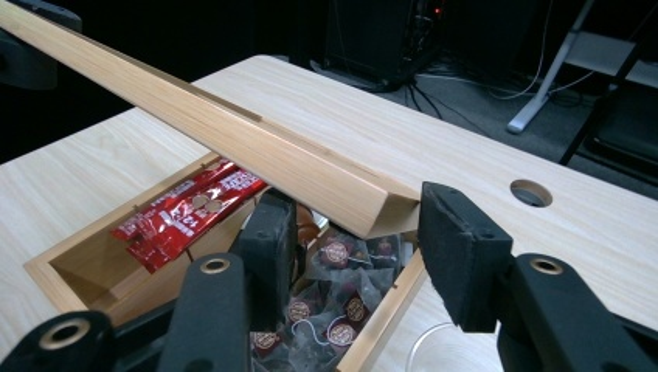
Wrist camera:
the point at (36, 191) range from camera: 15.3 inches
estimated depth of the point at (488, 110): 70.9 inches
depth of the point at (472, 196): 16.3 inches
depth to the point at (176, 206): 10.9 inches
the point at (612, 205) depth estimate: 16.2 inches
the point at (433, 79) or the point at (363, 282) in front: the point at (363, 282)
